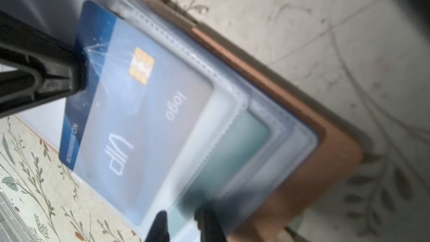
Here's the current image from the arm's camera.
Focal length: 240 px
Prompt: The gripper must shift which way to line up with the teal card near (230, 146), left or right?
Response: Right

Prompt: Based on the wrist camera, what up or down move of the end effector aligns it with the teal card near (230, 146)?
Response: Up by 1.4 inches

